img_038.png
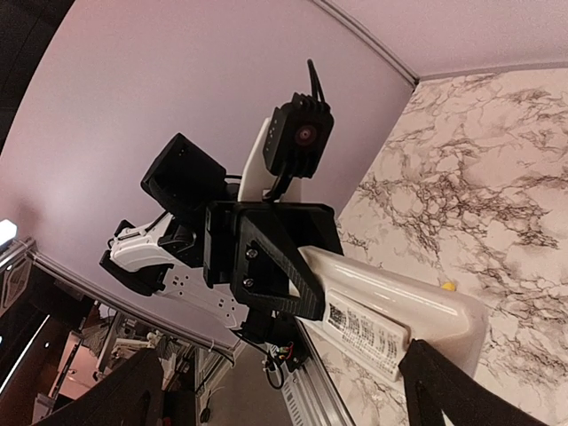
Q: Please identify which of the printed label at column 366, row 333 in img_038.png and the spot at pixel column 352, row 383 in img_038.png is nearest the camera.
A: printed label at column 366, row 333 in img_038.png
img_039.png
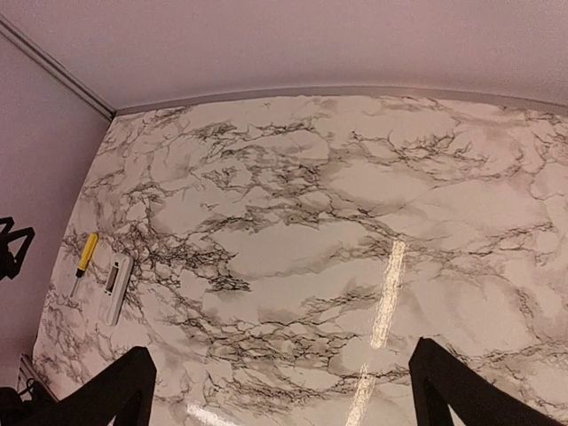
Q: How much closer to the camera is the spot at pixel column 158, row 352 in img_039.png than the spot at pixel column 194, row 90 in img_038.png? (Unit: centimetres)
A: 30.0
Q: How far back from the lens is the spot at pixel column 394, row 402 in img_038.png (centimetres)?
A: 36.8
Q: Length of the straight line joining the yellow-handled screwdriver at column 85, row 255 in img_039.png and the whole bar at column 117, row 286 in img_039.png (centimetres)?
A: 14.7
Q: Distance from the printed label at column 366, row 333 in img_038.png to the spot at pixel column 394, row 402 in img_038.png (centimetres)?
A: 36.6
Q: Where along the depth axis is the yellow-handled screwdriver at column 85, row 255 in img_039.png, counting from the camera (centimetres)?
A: 54.7
